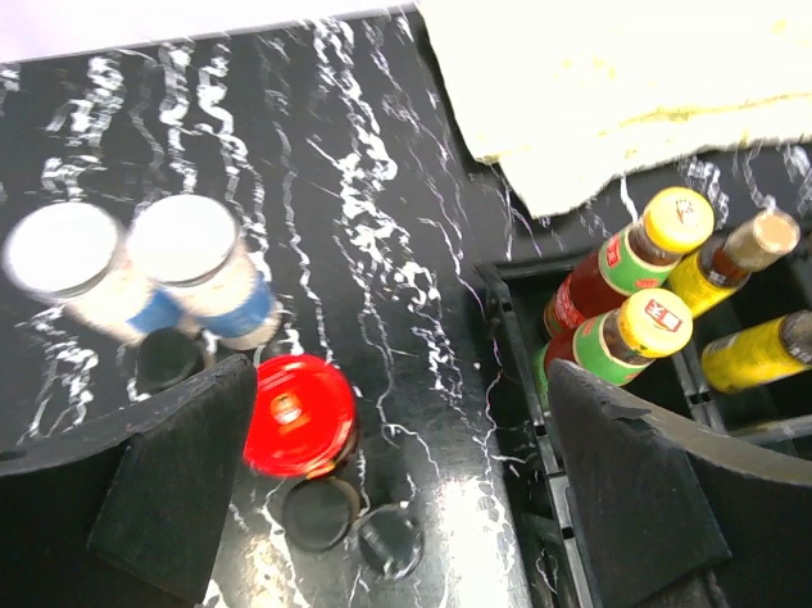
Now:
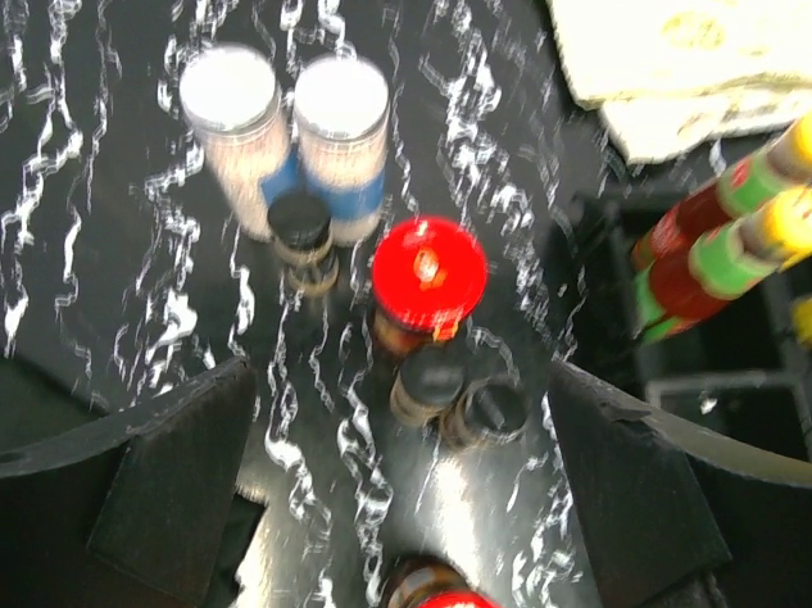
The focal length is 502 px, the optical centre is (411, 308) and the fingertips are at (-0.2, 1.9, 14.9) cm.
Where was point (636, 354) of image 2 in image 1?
[540, 448]
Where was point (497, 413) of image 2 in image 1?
[385, 553]
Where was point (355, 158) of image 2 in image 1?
[219, 290]
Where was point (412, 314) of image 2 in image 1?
[278, 466]
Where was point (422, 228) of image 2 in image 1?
[281, 370]
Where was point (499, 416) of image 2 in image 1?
[387, 555]
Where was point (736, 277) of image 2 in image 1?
[614, 373]
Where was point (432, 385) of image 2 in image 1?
[314, 530]
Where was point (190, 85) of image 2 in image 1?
[14, 254]
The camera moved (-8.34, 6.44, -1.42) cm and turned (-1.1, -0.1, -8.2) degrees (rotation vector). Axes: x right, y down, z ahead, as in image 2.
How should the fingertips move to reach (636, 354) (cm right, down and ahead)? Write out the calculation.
In image 1: (540, 448)
Lens distortion: small
Without the rotation = (540, 448) rotated by (1.1, 0.1, 8.2) degrees = (520, 455)
Disparity in x = 520 − 636 = -116 px
Pixels from centre = 520 − 411 = 109 px
Depth = (focal length × move right − pixels from centre × move ahead) / disparity = (502 × (-8.34) − 109 × (-1.42)) / (-116) = (-4186.68 − (-154.78)) / (-116) = -4031.9 / (-116) = 34.8 cm
Right of the camera ≈ 15.8 cm
Down from the camera ≈ 3.2 cm
Offset = (right, down, depth) − fingertips = (15.8, 3.2, 34.8) − (-0.2, 1.9, 14.9) = (16.0, 1.3, 19.9) cm
Between the fingers? no
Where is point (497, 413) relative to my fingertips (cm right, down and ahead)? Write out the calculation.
In image 1: (385, 553)
Lens distortion: small
Without the rotation = (385, 553) rotated by (1.1, 0.1, 8.2) degrees = (352, 535)
Disparity in x = 352 − 497 = -145 px
Pixels from centre = 352 − 411 = -59 px
Depth = (focal length × move right − pixels from centre × move ahead) / disparity = (502 × (-8.34) − (-59) × (-1.42)) / (-145) = (-4186.68 − 83.78) / (-145) = -4270.46 / (-145) = 29.5 cm
Right of the camera = (x − centre x) × depth / focal length = (497 − 411) × 29.5 / 502 = 5.1 cm
Down from the camera = (y − centre y) × depth / focal length = (413 − 308) × 29.5 / 502 = 6.2 cm
Offset = (right, down, depth) − fingertips = (5.1, 6.2, 29.5) − (-0.2, 1.9, 14.9) = (5.3, 4.3, 14.6) cm
Between the fingers? no
